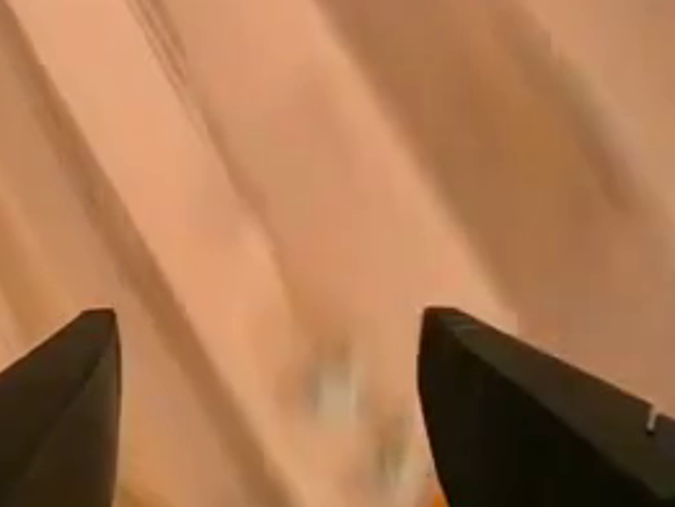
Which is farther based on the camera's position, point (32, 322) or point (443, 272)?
point (32, 322)

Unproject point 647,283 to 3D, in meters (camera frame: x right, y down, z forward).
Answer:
(0.075, 0.007, 0.222)

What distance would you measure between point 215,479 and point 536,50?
164mm

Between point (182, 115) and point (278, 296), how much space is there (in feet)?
0.204

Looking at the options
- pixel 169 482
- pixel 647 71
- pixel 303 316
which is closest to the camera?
pixel 647 71

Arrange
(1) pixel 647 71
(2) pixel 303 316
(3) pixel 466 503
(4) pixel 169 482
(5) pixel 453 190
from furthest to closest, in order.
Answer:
(4) pixel 169 482
(2) pixel 303 316
(5) pixel 453 190
(1) pixel 647 71
(3) pixel 466 503

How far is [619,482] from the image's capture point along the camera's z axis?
0.226 ft

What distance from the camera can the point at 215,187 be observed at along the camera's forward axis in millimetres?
252

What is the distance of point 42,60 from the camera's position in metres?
0.261

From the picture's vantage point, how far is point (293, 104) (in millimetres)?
239

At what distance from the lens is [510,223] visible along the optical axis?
22.9 cm

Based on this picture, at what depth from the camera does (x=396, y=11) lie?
0.225 m

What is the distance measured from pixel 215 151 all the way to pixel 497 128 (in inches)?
3.21

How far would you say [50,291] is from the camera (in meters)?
0.280

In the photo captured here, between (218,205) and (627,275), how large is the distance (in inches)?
4.46

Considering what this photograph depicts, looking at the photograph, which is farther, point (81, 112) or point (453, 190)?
point (81, 112)

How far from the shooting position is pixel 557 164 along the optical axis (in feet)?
0.729

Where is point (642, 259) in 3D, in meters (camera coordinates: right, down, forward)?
(0.074, 0.001, 0.222)

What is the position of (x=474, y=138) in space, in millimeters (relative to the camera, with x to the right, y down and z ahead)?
(35, -31, 226)

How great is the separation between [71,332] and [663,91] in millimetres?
166

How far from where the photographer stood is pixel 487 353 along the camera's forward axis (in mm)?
94

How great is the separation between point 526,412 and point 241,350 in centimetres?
18.7

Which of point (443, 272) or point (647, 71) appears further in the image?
point (443, 272)
